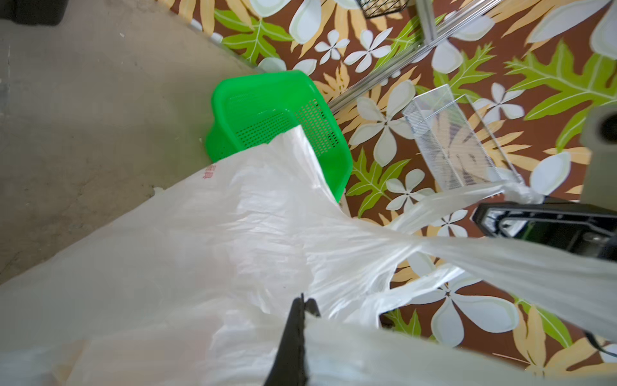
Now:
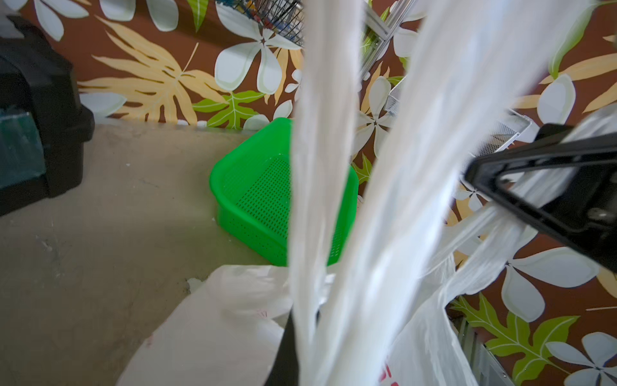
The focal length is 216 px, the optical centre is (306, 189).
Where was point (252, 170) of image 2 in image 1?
[255, 109]
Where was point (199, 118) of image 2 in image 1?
[216, 29]
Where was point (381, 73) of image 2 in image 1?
[410, 77]
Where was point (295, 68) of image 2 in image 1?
[334, 27]
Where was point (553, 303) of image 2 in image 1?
[469, 339]
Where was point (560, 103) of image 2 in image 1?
[552, 174]
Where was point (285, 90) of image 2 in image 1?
[315, 47]
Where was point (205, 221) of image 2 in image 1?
[190, 137]
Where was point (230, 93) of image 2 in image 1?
[260, 19]
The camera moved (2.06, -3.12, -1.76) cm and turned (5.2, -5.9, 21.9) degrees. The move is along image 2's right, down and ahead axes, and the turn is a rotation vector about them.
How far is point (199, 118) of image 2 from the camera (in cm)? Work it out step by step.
Same point in image 1: (216, 29)
Lens distortion: small, but non-square pixels can throw off triangulation
Estimated depth: about 54.3 cm
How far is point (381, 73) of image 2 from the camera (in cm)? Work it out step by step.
Same point in image 1: (410, 77)
Lens distortion: small, but non-square pixels can throw off triangulation
Estimated depth: about 71.4 cm
